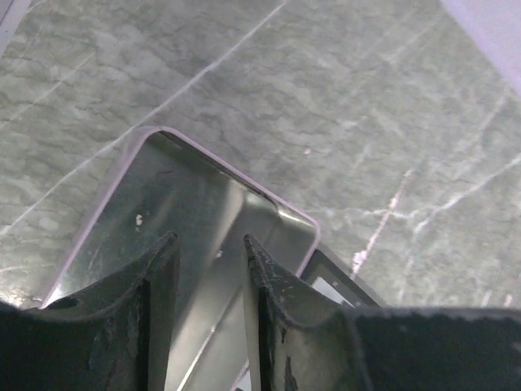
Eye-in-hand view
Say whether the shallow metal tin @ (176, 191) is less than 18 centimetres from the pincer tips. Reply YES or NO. YES
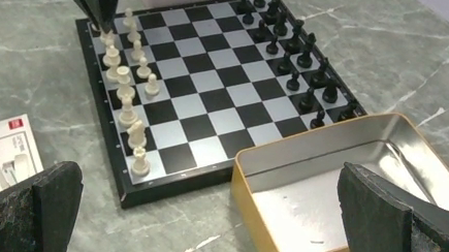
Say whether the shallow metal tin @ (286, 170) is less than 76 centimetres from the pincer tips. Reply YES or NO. YES
